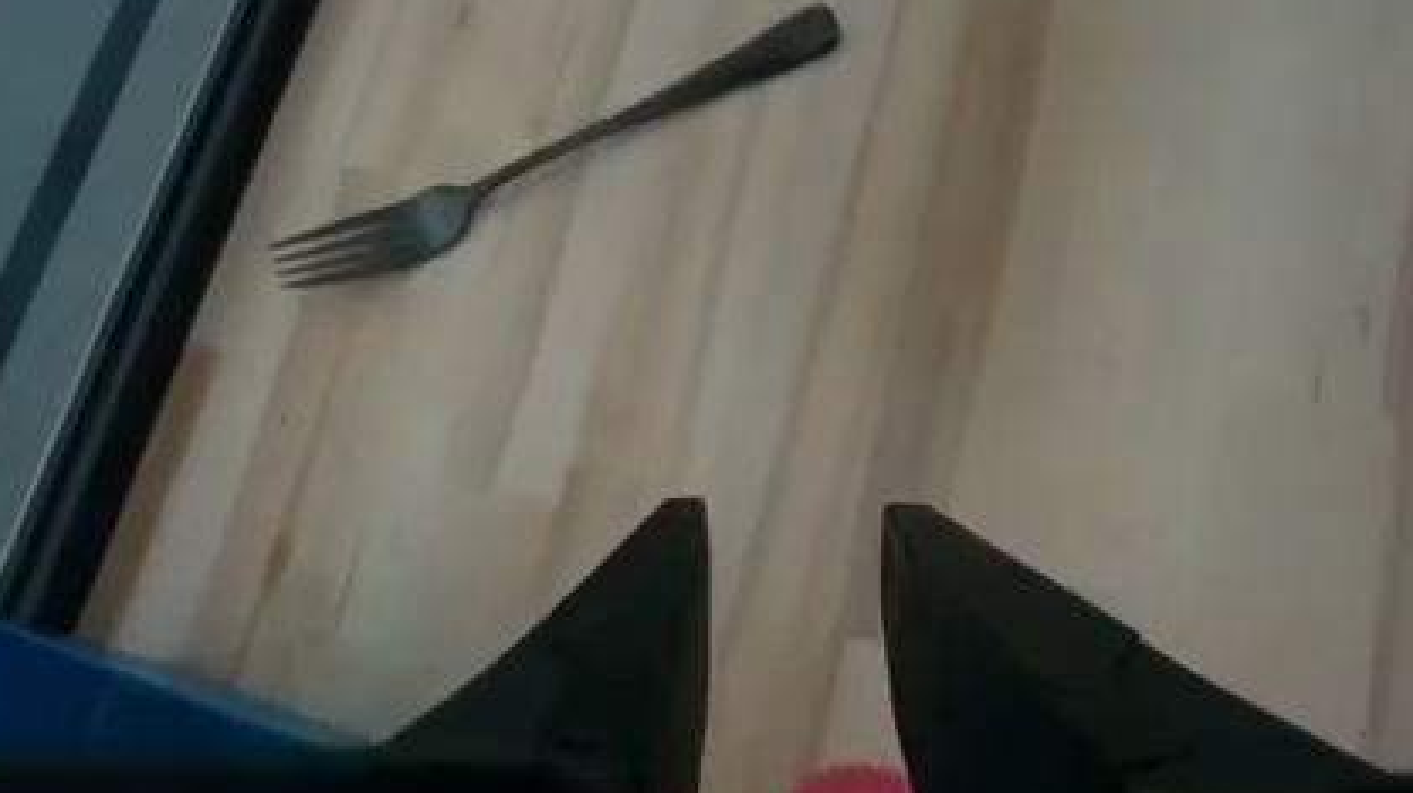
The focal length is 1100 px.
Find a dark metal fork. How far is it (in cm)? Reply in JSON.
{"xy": [401, 232], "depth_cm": 38.2}
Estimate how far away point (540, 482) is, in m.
0.347
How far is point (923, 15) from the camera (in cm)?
36.9
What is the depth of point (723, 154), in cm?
36.8
